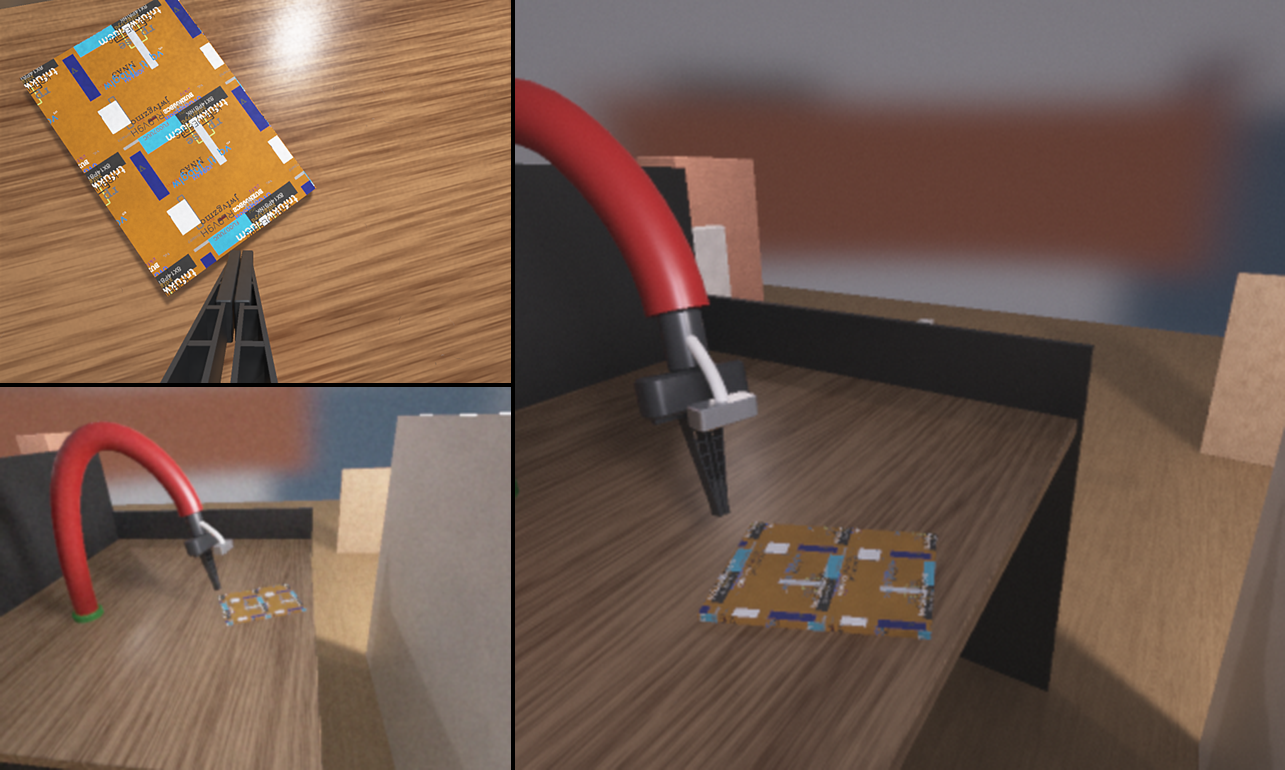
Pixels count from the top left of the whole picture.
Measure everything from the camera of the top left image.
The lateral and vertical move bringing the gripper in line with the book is 3.0 inches left and 3.1 inches up.
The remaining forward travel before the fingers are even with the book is 3.4 inches.
